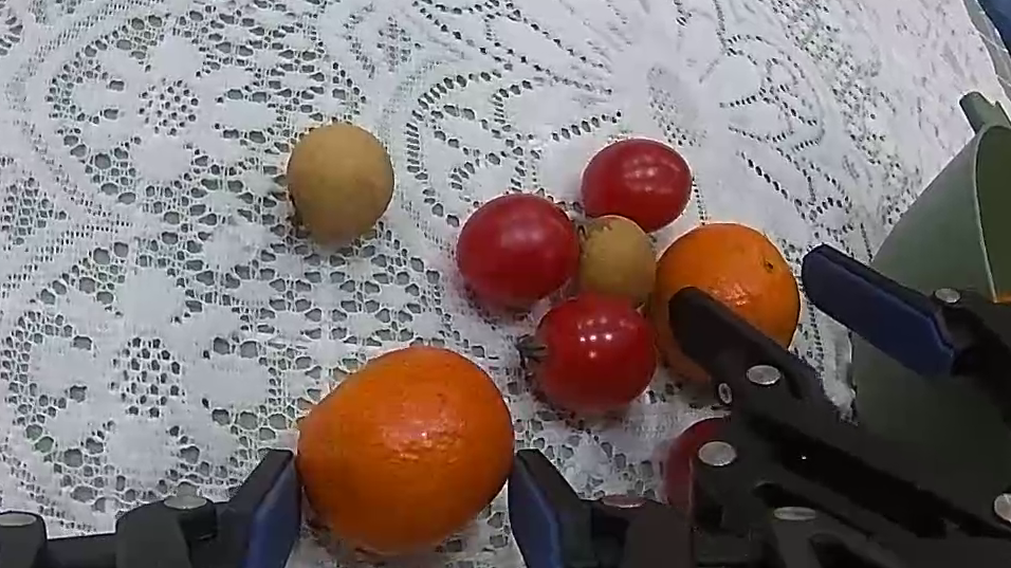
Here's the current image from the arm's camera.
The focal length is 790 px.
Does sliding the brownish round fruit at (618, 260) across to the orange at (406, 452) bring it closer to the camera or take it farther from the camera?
Closer.

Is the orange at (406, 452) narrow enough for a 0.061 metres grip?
Yes.

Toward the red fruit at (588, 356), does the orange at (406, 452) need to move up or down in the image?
Up.

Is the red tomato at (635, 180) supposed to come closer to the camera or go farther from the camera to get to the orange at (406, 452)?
Closer.

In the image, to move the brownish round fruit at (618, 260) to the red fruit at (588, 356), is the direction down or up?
Down.

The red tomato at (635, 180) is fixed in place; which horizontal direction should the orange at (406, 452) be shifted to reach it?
Right.

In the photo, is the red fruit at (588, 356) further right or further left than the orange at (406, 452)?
Right.

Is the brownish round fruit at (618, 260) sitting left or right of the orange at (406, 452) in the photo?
Right.

